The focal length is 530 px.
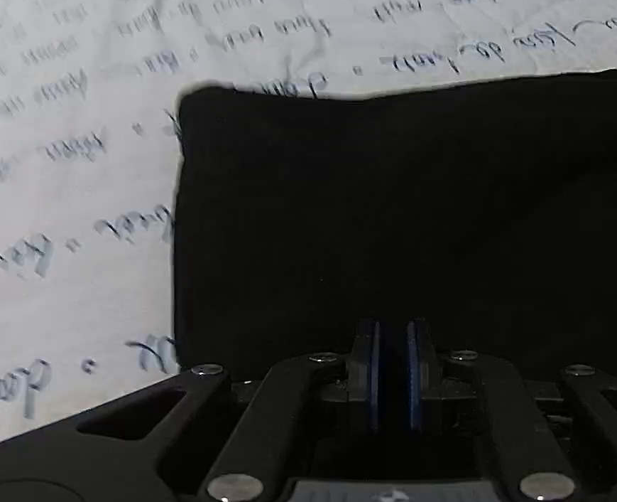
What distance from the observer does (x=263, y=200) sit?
19.3cm

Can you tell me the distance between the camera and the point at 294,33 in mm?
299

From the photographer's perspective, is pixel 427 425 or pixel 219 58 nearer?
pixel 427 425

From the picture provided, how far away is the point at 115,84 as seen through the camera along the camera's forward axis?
291 mm

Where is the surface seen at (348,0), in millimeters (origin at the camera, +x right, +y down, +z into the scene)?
(22, -162, 318)

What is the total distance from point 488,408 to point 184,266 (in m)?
0.129

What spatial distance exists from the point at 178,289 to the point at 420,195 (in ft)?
0.292

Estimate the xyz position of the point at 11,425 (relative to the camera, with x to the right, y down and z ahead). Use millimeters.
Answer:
(-111, 66, 166)

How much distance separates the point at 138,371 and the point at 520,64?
0.235 m

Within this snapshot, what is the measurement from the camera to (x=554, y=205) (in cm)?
16.7

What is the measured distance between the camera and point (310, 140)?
0.209 metres

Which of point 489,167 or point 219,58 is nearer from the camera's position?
point 489,167

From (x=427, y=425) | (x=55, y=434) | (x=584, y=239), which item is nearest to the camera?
(x=55, y=434)

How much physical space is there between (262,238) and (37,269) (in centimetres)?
10.8

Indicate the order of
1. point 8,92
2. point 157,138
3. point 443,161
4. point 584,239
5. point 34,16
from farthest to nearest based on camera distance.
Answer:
point 34,16
point 8,92
point 157,138
point 443,161
point 584,239

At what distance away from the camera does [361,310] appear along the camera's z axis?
15.7 cm

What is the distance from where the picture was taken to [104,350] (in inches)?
7.21

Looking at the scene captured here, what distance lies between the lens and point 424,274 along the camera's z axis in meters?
0.162

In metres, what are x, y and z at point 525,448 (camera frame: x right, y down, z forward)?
(0.028, 0.028, 0.065)

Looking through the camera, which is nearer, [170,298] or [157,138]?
[170,298]

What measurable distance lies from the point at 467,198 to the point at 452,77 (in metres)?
0.108

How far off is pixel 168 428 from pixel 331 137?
15.4 centimetres

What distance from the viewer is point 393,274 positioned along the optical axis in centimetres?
16.3
